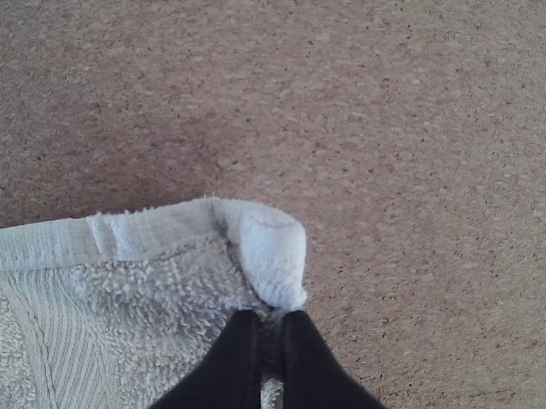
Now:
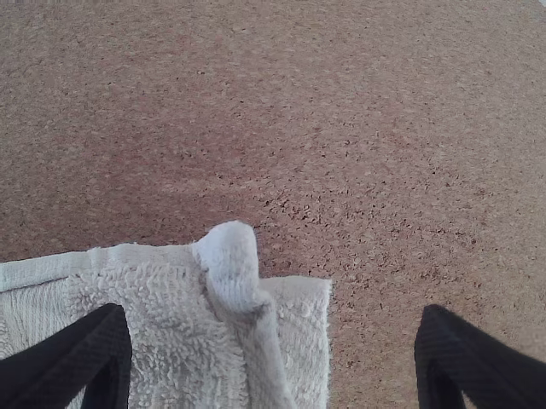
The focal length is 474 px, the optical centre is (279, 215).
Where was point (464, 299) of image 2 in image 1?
out of view
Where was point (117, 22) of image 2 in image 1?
[44, 152]
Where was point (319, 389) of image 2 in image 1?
out of view
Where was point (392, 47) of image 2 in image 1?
[457, 170]
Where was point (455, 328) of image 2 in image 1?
on the gripper
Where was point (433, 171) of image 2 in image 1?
[485, 335]
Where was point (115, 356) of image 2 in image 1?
on the gripper
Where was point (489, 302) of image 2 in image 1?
out of view
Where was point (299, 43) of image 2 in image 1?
[323, 179]
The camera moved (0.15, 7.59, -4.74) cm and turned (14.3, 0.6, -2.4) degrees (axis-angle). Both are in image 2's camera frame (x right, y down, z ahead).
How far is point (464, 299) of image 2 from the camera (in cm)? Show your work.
In image 1: out of view, so can't triangulate
Estimated depth ≈ 14.6 cm
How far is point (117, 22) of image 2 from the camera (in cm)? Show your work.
In image 1: (44, 152)
Lens distortion: too large to triangulate
Estimated depth ≈ 14.5 cm
